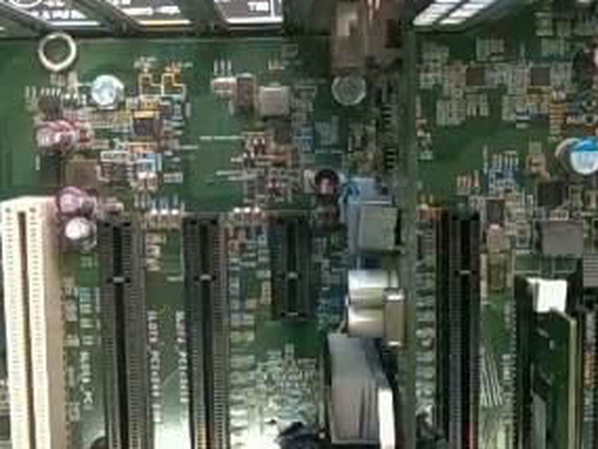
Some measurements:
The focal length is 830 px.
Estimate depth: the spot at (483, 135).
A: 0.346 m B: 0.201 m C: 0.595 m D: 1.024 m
B

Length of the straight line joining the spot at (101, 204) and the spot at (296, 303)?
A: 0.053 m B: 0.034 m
A

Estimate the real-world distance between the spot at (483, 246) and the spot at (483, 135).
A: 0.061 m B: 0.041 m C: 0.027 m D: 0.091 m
C

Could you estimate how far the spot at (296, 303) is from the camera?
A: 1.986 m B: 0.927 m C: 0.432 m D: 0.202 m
D

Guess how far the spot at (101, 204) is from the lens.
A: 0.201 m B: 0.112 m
A

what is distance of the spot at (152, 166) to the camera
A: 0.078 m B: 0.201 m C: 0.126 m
B

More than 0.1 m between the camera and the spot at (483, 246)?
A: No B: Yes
B

